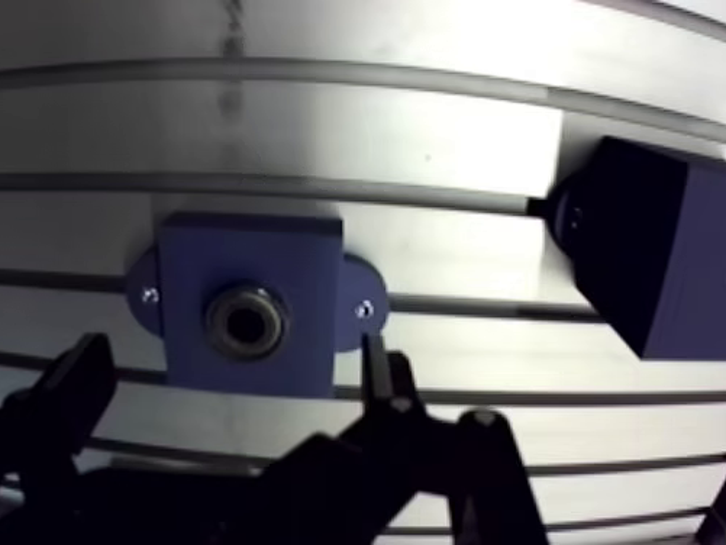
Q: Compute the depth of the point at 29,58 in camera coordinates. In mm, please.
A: 204
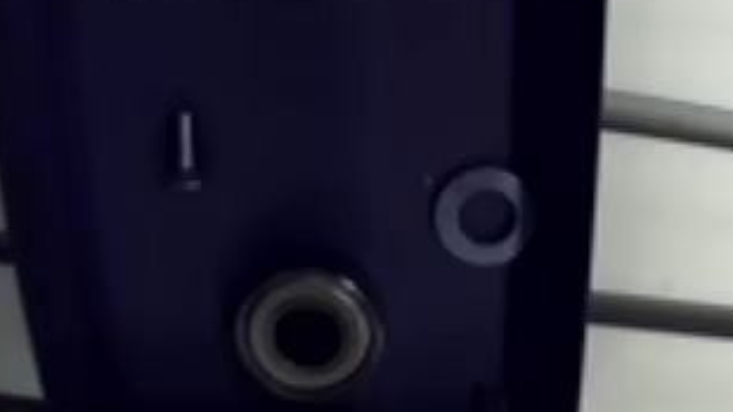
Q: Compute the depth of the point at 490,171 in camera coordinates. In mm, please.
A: 200
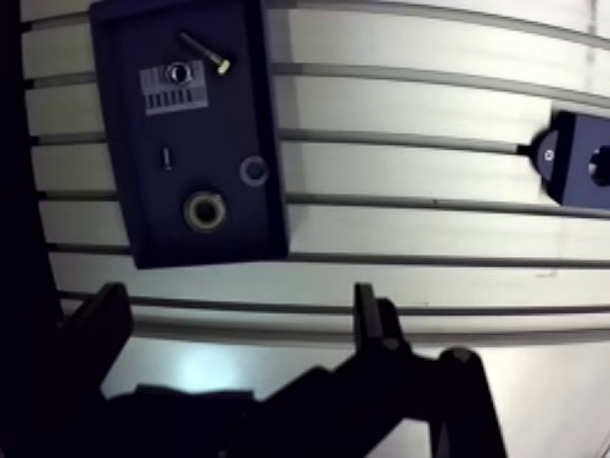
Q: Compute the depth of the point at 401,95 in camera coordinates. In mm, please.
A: 330
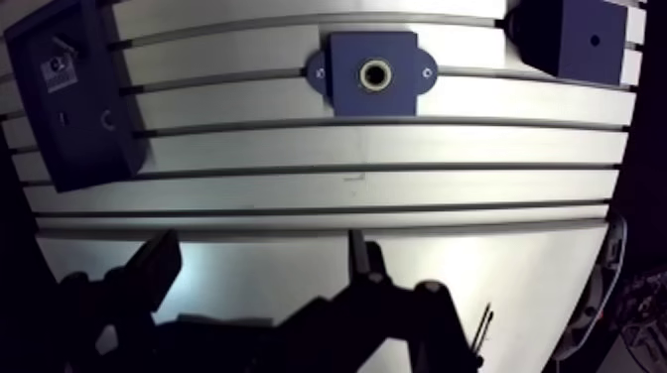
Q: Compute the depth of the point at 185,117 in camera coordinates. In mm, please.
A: 361
